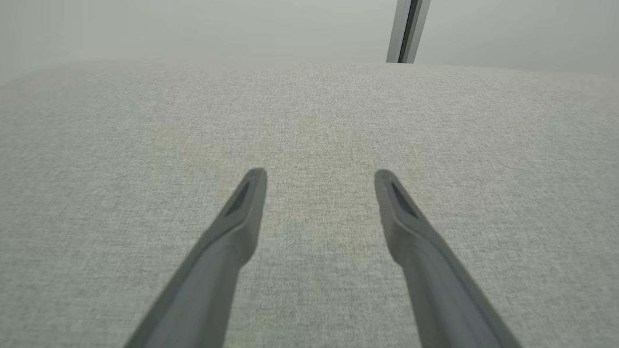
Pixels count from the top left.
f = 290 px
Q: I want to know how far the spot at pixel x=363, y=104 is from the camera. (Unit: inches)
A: ~10.6 in
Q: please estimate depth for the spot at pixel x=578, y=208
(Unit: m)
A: ~0.172 m
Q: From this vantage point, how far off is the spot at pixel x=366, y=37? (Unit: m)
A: ~0.620 m
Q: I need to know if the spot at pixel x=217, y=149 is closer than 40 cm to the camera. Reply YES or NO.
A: YES
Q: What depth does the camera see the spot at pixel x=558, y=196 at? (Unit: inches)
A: ~7.1 in
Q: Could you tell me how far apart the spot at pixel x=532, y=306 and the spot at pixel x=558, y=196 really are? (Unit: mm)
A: ~91 mm
